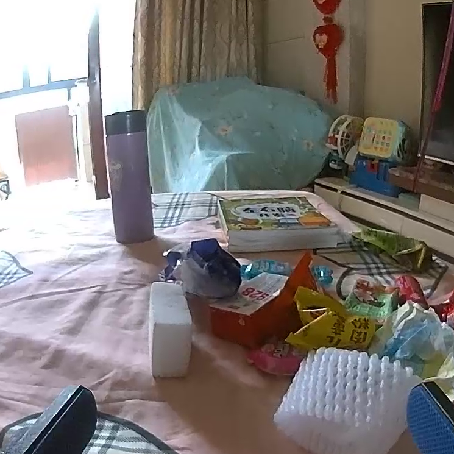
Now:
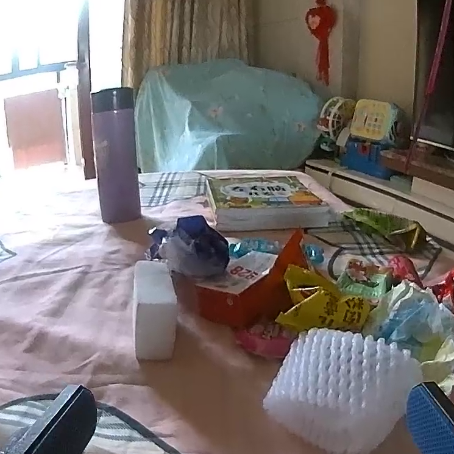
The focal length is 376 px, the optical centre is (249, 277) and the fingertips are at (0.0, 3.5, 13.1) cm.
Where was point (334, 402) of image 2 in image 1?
[341, 416]
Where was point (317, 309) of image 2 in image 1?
[325, 330]
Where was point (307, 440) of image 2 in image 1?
[315, 452]
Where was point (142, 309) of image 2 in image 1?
[158, 329]
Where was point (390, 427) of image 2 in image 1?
[394, 440]
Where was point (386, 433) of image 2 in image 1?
[390, 445]
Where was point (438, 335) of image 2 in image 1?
[440, 352]
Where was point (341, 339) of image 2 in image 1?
[348, 358]
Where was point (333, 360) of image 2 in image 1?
[339, 377]
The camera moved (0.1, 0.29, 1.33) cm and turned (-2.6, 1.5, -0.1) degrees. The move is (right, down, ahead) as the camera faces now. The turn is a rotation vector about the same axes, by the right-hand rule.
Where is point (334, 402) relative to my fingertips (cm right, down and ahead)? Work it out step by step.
Same point in image 1: (341, 416)
Lens distortion: too large to triangulate
Depth by eye ≈ 17.5 cm
Right of the camera ≈ 4.2 cm
Down from the camera ≈ 6.2 cm
Offset = (right, down, depth) − fingertips = (4.2, 6.2, 17.5) − (0.0, 3.5, 13.1) = (4.2, 2.7, 4.4) cm
Between the fingers? no
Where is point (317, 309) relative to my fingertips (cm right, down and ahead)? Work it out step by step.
Same point in image 1: (325, 330)
Lens distortion: small
Corrected for the turn = (325, 330) rotated by (2.6, -1.5, 0.1) degrees = (314, 313)
Shift in y = 313 − 309 = 4 px, too small to triangulate
Depth by eye ≈ 23.7 cm
Right of the camera = (x − centre x) × depth / focal length = (317 − 249) × 23.7 / 376 = 4.3 cm
Down from the camera = (y − centre y) × depth / focal length = (309 − 277) × 23.7 / 376 = 2.0 cm
Offset = (right, down, depth) − fingertips = (4.3, 2.0, 23.7) − (0.0, 3.5, 13.1) = (4.3, -1.5, 10.6) cm
Between the fingers? no
